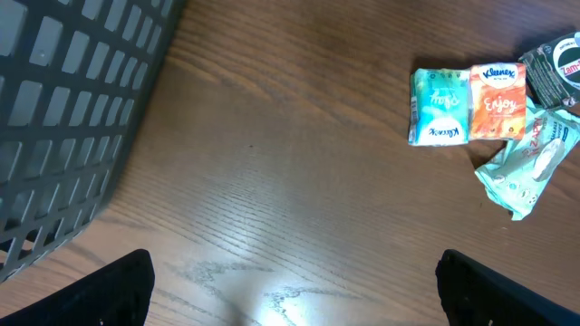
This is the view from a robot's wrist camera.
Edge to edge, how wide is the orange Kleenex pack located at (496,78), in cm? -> ~5.0 centimetres
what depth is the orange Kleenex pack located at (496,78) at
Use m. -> ~0.280 metres
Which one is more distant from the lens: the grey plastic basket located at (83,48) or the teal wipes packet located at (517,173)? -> the teal wipes packet
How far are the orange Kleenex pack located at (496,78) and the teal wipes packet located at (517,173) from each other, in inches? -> ~3.7 inches
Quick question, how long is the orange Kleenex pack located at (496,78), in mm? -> ~73 millimetres
